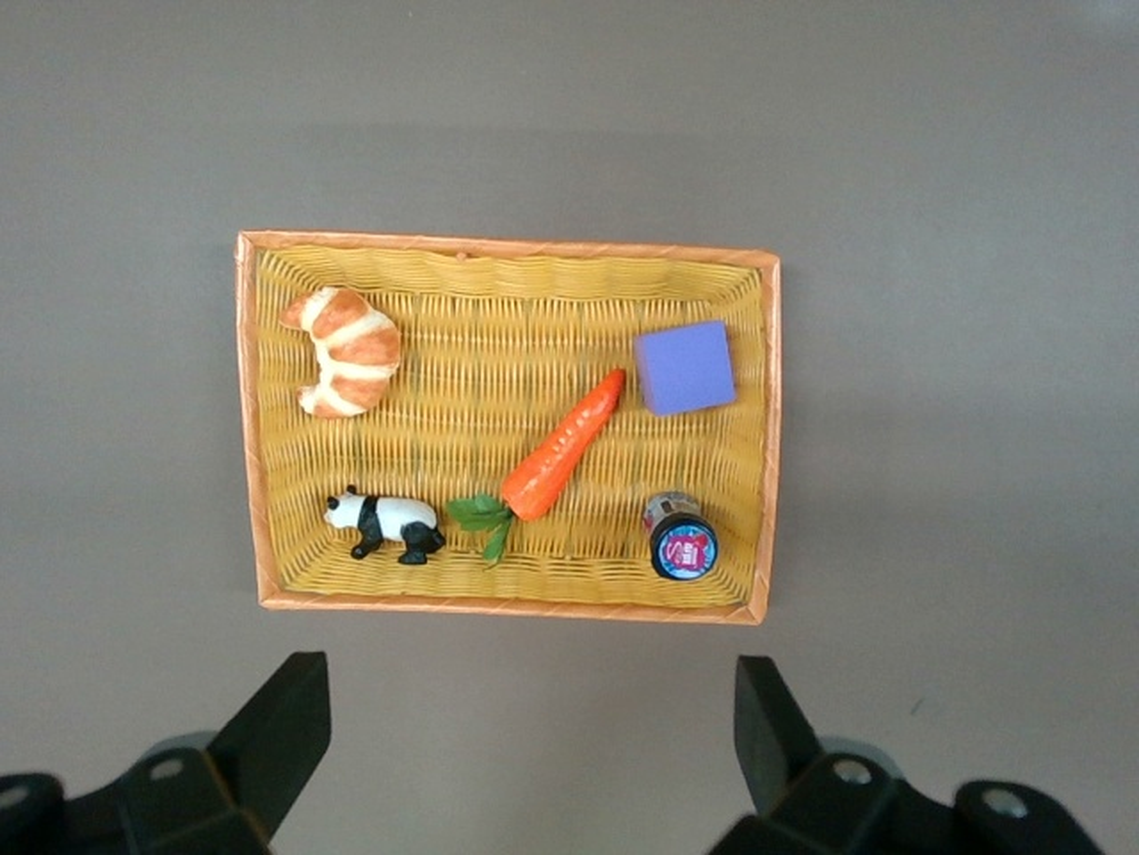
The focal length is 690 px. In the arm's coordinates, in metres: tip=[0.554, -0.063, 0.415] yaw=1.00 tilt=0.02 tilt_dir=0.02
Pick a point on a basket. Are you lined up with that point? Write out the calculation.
Basket: at (511, 325)
Spot straight below the gripper: (556, 462)
Gap right in the picture ≈ -0.035 m
Gap up in the picture ≈ 0.108 m
Picture right, in the arm's axes = (cos(yaw), sin(yaw)) = (cos(1.00), sin(1.00)) = (0.540, 0.841)
Picture up, in the arm's axes = (-sin(yaw), cos(yaw)) = (-0.841, 0.540)
Move = gap right × picture right + gap up × picture up = -0.035 × (0.540, 0.841) + 0.108 × (-0.841, 0.540) = (-0.110, 0.029) m
Goal = tip + move = (0.554, -0.063) + (-0.110, 0.029) = (0.444, -0.034) m
Distance to move = √((-0.110)² + 0.029²) = 0.114 m
Lined up (within 0.02 m)? 0.114 ≥ 0.02, so no
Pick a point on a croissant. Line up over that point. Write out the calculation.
Croissant: at (353, 333)
Spot straight below the gripper: (556, 462)
Gap right in the picture ≈ -0.149 m
Gap up in the picture ≈ 0.101 m
Picture right, in the arm's axes = (cos(yaw), sin(yaw)) = (cos(1.00), sin(1.00)) = (0.540, 0.841)
Picture up, in the arm's axes = (-sin(yaw), cos(yaw)) = (-0.841, 0.540)
Move = gap right × picture right + gap up × picture up = -0.149 × (0.540, 0.841) + 0.101 × (-0.841, 0.540) = (-0.165, -0.071) m
Goal = tip + move = (0.554, -0.063) + (-0.165, -0.071) = (0.389, -0.134) m
Distance to move = √((-0.165)² + (-0.071)²) = 0.180 m
Lined up already (within 0.02 m)? 0.180 ≥ 0.02, so no
